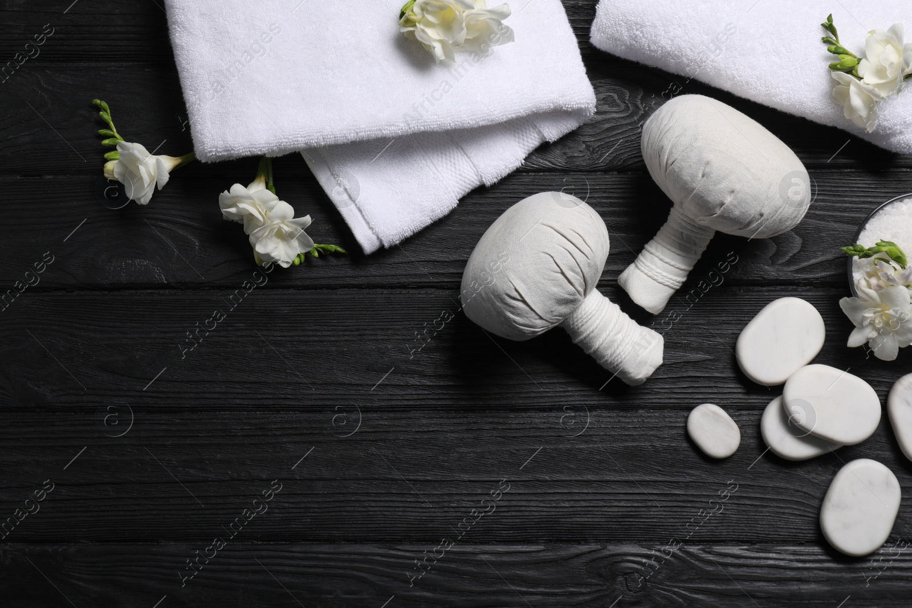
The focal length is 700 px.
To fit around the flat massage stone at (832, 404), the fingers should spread 4.8 centimetres.
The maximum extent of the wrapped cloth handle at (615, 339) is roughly 6.6 centimetres.
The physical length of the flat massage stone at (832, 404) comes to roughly 6.8 centimetres.
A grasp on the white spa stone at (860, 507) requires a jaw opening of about 5.1 centimetres.
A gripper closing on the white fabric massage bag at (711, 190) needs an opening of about 10.2 centimetres.
